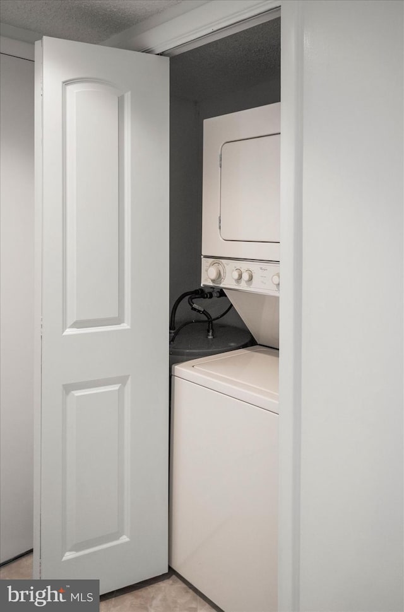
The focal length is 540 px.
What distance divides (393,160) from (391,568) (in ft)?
3.35

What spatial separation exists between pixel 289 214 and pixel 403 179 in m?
0.36

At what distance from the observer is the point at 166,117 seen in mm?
2105

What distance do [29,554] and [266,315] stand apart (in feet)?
5.03

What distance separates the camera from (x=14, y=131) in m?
2.29

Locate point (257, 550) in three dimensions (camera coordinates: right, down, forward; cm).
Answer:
(19, 85, 189)

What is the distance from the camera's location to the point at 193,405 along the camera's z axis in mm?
2156

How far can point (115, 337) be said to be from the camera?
2.07 metres

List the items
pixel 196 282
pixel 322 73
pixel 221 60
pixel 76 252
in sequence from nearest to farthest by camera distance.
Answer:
pixel 322 73 < pixel 76 252 < pixel 221 60 < pixel 196 282

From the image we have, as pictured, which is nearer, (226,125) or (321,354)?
(321,354)

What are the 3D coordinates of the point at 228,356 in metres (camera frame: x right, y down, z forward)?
(0.11, 0.22, 2.38)

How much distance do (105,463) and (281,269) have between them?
1.06 m

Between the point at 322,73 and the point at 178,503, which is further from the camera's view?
the point at 178,503

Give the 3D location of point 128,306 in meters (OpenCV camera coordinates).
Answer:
(-0.28, 0.00, 2.09)

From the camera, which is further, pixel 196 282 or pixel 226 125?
pixel 196 282

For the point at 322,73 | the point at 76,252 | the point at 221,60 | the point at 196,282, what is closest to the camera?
the point at 322,73

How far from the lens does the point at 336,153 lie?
4.75 ft

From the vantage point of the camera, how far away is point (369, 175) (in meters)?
1.37

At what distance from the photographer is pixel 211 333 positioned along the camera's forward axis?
262 centimetres

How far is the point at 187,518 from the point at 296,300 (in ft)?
3.72

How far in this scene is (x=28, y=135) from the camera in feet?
7.68

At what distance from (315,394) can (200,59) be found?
61.9 inches

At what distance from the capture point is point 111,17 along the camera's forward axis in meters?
2.04
